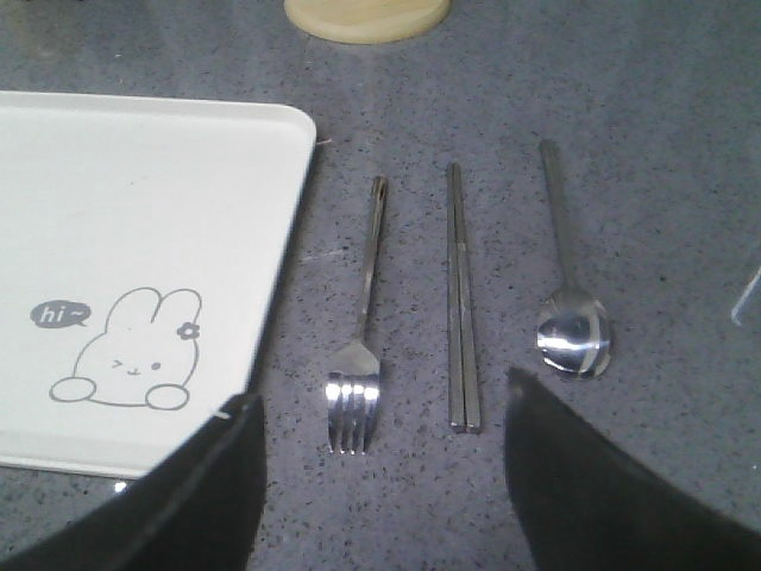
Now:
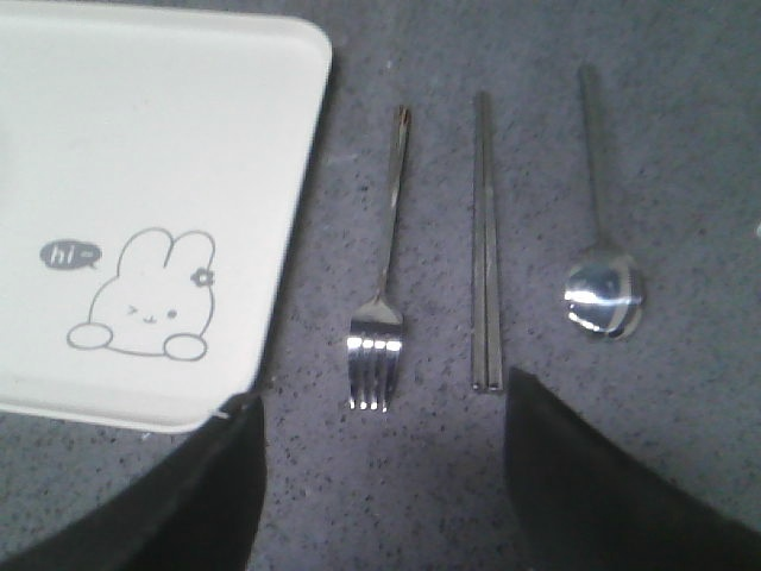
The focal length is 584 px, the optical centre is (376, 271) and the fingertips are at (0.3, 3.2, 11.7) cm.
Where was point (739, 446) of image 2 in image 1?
[718, 476]
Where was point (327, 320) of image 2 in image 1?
[307, 368]
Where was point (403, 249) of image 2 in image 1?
[382, 301]
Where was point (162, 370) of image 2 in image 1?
[143, 419]
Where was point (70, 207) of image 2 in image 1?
[63, 271]
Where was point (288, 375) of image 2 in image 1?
[267, 422]
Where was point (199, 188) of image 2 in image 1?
[188, 251]
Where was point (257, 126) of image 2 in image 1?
[245, 197]
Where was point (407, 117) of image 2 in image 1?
[384, 187]
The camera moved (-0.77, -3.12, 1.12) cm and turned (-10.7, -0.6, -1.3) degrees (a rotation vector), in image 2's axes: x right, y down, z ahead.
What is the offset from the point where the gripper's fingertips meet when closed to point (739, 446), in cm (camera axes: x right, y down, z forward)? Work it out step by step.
In image 1: (718, 476)
Lens distortion: small
With the camera's turn undone = (718, 476) rotated by (10.7, 0.6, 1.3) degrees = (707, 368)
Parallax in y = 368 - 446 = -78 px
Pixels from centre = 368 - 271 = 97 px
Depth = (focal length * move down - pixels from centre * move ahead) / parallax = (584 * (-3.12) - 97 * 1.12) / (-78) = (-1822.08 - 108.64) / (-78) = -1930.72 / (-78) = 24.8 cm
Right of the camera ≈ 15.3 cm
Down from the camera ≈ 7.3 cm
Offset = (right, down, depth) - fingertips = (15.3, 7.3, 24.8) - (0.3, 3.2, 11.7) = (15.0, 4.1, 13.1) cm
Is that point where the fingertips would close? no
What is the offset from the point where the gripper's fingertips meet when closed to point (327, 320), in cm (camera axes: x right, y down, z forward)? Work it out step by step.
In image 1: (307, 368)
Lens distortion: small
With the camera's turn undone = (307, 368) rotated by (10.7, 0.6, 1.3) degrees = (313, 257)
Parallax in y = 257 - 320 = -63 px
Pixels from centre = 257 - 271 = -14 px
Depth = (focal length * move down - pixels from centre * move ahead) / parallax = (584 * (-3.12) - (-14) * 1.12) / (-63) = (-1822.08 - (-15.68)) / (-63) = -1806.4 / (-63) = 28.7 cm
Right of the camera = (x - centre x) * depth / focal length = (327 - 376) * 28.7 / 584 = -2.4 cm
Down from the camera = (y - centre y) * depth / focal length = (320 - 271) * 28.7 / 584 = 2.4 cm
Offset = (right, down, depth) - fingertips = (-2.4, 2.4, 28.7) - (0.3, 3.2, 11.7) = (-2.7, -0.8, 17.0) cm
Is that point where the fingertips would close? no
